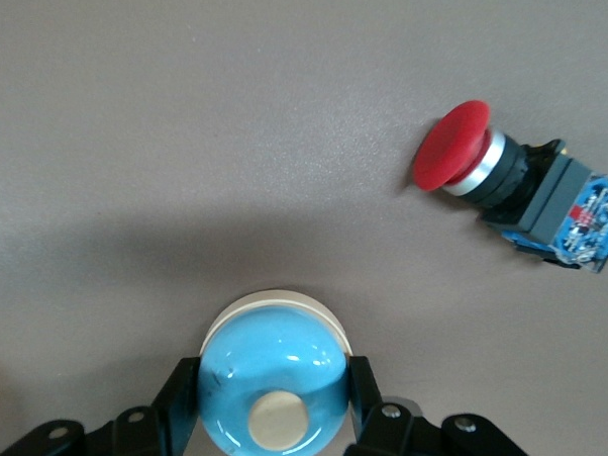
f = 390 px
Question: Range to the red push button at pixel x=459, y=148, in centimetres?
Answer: 13.5 cm from the camera.

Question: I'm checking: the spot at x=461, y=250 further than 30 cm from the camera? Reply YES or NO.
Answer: NO

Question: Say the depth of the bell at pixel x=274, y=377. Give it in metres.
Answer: I'd say 0.128 m.

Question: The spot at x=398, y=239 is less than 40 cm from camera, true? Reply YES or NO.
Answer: YES

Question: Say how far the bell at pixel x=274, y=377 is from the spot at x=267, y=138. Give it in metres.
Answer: Close to 0.093 m.

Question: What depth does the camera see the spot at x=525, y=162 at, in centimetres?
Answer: The spot at x=525, y=162 sits about 14.0 cm away.

